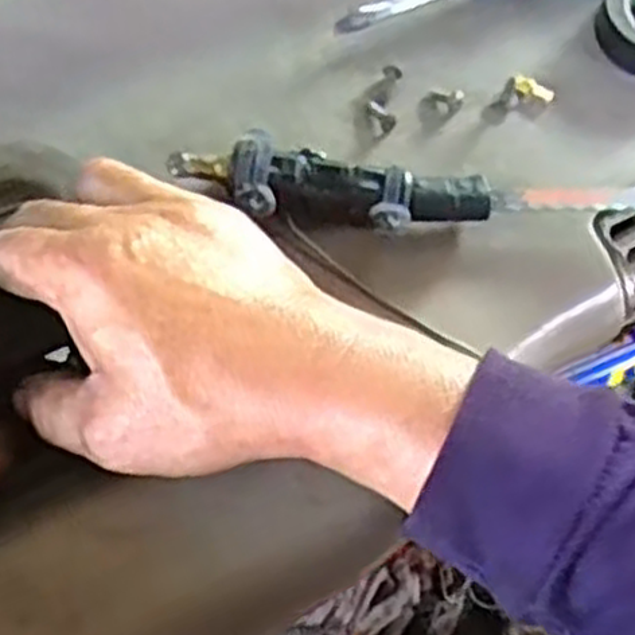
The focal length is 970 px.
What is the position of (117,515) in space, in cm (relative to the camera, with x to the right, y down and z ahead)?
(-6.8, 6.8, 32.8)

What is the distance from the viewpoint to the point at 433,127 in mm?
417

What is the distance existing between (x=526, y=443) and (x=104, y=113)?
22.8 cm

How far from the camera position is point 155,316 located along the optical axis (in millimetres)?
303

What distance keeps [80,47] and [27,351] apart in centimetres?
13.2

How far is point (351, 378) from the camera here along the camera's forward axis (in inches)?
11.85

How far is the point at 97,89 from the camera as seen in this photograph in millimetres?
410

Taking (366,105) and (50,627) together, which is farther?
(366,105)

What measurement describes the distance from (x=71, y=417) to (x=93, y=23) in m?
0.18

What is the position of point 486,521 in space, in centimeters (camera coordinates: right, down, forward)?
(5.1, 6.1, 28.9)

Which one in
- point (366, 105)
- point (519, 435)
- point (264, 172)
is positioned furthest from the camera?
point (366, 105)

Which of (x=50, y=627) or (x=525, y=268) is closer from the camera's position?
(x=50, y=627)

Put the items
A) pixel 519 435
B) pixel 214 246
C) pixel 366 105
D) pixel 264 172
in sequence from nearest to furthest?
1. pixel 519 435
2. pixel 214 246
3. pixel 264 172
4. pixel 366 105

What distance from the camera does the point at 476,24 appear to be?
1.440 ft

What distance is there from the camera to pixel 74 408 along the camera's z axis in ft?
1.05

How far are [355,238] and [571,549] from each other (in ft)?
0.52

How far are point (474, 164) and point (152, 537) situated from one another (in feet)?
0.66

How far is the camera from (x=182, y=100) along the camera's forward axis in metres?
0.41

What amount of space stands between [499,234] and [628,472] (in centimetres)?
14.0

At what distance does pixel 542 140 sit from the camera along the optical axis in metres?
0.41

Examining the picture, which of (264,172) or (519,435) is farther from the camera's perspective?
(264,172)

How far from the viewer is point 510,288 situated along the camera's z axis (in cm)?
39.2

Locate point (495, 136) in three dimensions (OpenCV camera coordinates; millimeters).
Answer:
(75, -76, 415)
